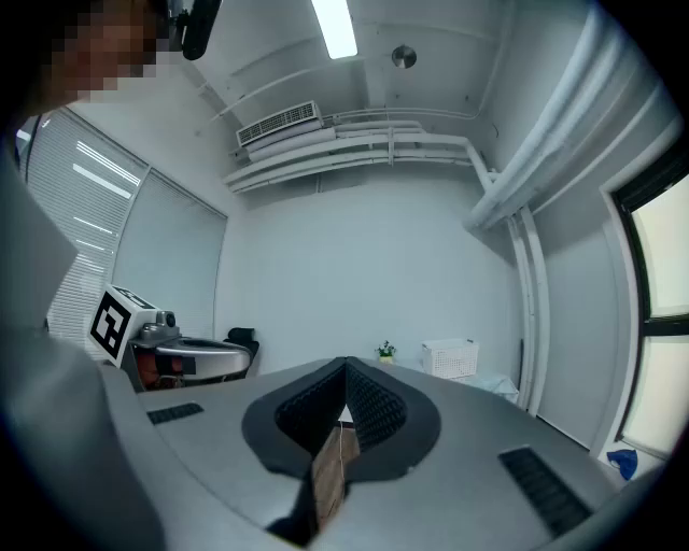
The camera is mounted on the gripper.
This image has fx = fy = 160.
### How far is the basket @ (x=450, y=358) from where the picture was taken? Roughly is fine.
Judging by eye, the basket @ (x=450, y=358) is 0.9 m from the camera.

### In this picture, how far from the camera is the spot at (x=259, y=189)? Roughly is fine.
Looking through the camera, the spot at (x=259, y=189) is about 2.2 m away.

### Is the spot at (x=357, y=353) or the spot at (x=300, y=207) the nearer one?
Out of the spot at (x=357, y=353) and the spot at (x=300, y=207), closest to the camera is the spot at (x=357, y=353).

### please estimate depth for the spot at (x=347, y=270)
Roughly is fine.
Along the camera's viewing axis, the spot at (x=347, y=270) is 1.6 m out.

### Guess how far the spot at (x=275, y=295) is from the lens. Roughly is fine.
Judging by eye, the spot at (x=275, y=295) is 1.7 m from the camera.

